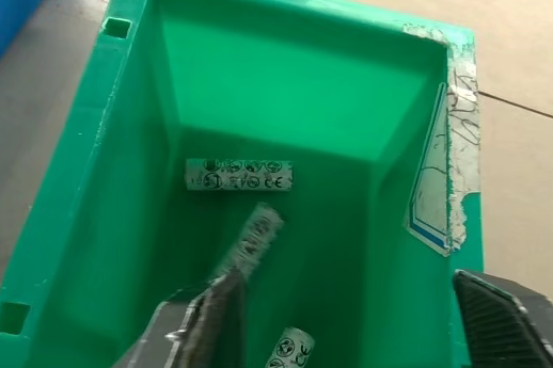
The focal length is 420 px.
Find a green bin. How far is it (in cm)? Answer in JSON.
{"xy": [203, 99], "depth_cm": 19.6}
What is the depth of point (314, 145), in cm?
21.7
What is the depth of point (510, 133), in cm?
24.5
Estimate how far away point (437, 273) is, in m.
0.13
